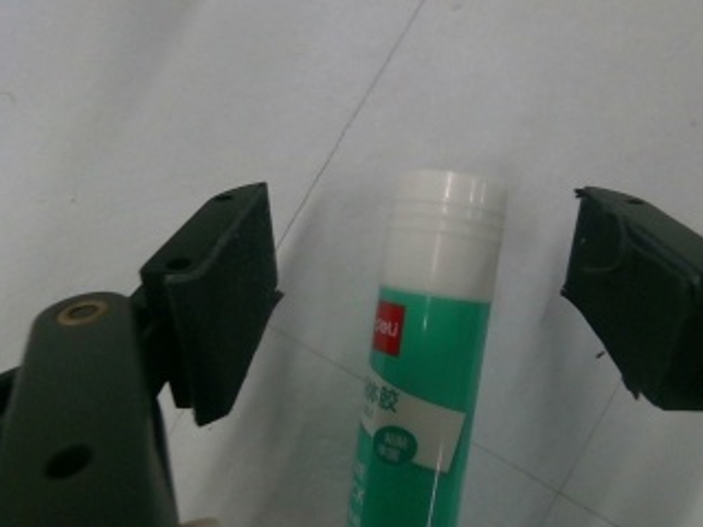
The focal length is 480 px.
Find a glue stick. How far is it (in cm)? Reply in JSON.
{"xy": [425, 374], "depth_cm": 9.5}
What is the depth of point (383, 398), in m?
0.097
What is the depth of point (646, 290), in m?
0.082
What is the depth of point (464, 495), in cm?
11.9
